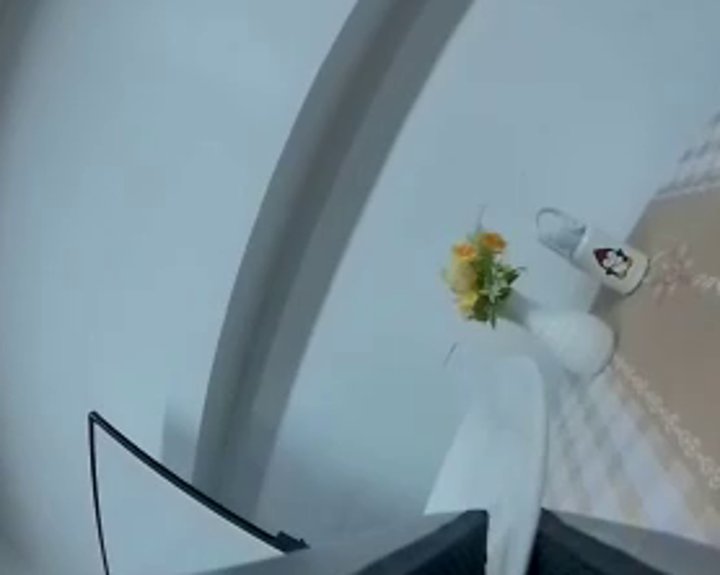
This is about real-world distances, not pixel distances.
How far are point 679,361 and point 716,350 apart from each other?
0.062 m

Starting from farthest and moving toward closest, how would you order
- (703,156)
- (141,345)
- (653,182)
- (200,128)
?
(141,345) > (200,128) > (653,182) > (703,156)

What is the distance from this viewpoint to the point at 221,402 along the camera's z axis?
1.077 meters

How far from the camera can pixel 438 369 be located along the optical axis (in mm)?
924

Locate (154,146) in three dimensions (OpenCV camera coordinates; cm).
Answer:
(-50.2, -33.1, 94.2)

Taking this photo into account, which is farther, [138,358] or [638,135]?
[138,358]

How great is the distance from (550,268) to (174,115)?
3.032 feet

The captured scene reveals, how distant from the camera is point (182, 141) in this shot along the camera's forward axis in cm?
90.9

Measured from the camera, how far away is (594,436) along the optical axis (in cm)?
45.9

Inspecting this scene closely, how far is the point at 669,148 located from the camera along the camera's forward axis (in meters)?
0.634

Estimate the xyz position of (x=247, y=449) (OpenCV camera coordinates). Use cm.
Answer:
(-35.5, 47.1, 116.7)

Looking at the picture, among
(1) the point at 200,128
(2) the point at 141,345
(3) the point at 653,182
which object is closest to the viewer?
(3) the point at 653,182

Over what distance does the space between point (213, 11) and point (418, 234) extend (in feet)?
2.298

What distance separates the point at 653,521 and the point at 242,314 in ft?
3.047

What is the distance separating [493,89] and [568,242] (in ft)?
1.339

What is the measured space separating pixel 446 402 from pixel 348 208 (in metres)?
0.525

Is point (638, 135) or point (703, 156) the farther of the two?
point (638, 135)

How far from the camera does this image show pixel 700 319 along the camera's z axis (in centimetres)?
32.5

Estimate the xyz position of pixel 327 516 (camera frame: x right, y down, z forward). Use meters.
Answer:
(-0.132, 0.682, 1.115)

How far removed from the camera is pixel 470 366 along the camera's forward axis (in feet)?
2.931

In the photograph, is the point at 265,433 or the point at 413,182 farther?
the point at 265,433

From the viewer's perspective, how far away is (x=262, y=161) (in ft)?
2.748

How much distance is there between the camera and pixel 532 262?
799 millimetres
